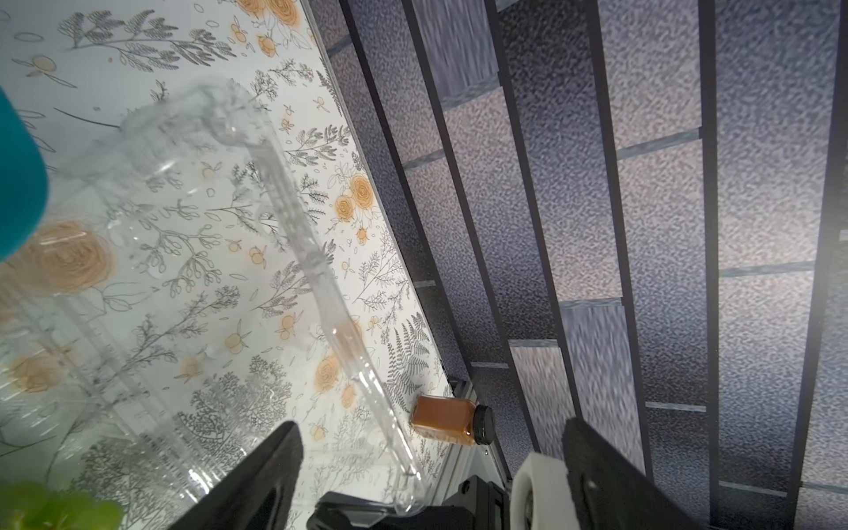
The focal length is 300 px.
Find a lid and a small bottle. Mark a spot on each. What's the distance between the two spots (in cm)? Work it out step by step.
Lid: at (484, 418), depth ≈ 36.9 cm
Small bottle: at (452, 420), depth ≈ 38.3 cm
Gap across the image ≈ 4.0 cm
Depth gap = 38.3 − 36.9 = 1.4 cm
Distance = √(gap across the image² + depth gap²) = √(4.0² + 1.4²) = 4.2 cm
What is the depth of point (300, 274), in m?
0.292
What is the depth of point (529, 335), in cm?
48.1
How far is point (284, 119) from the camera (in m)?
0.296
